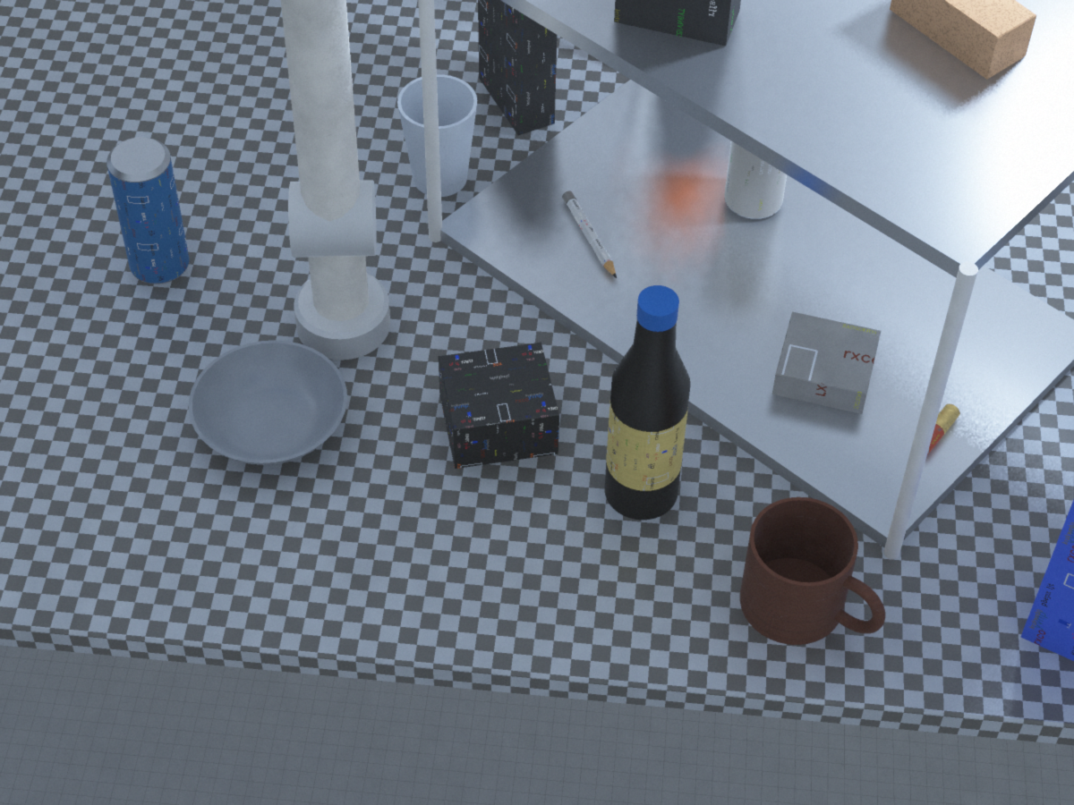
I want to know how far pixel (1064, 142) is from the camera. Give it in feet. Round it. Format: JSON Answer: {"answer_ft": 4}
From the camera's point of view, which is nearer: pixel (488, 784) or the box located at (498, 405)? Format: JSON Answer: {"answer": "box located at (498, 405)"}
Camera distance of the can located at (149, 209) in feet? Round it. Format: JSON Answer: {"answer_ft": 5}
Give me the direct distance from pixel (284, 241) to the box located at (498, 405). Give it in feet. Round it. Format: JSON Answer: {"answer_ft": 1}
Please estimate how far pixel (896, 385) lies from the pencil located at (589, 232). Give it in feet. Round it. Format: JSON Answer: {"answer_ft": 1}
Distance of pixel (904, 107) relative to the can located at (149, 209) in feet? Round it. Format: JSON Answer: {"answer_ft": 2}
